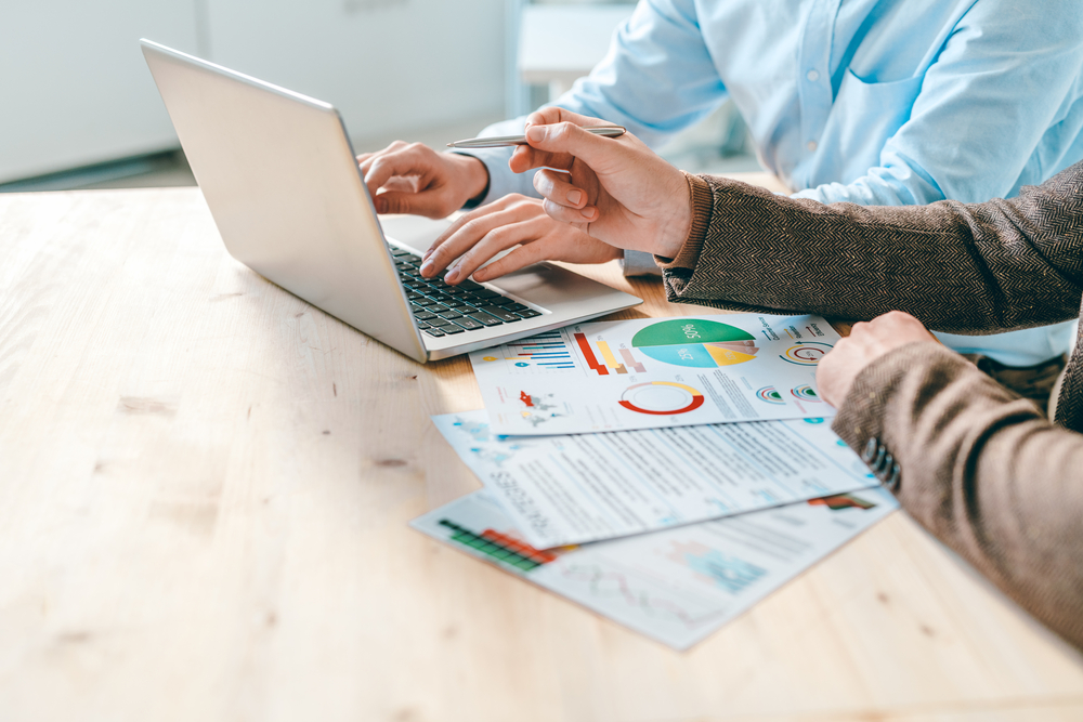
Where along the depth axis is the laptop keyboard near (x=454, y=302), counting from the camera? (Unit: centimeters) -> About 85.5 cm.
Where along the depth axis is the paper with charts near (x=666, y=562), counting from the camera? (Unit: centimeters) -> About 60.2 cm.
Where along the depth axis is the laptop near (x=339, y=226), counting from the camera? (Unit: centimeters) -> About 73.6 cm.
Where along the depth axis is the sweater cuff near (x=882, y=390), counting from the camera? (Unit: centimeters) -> About 69.0 cm.
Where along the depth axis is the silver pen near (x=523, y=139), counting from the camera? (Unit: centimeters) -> About 81.9 cm.
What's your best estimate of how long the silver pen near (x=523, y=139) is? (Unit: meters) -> About 0.135 m.
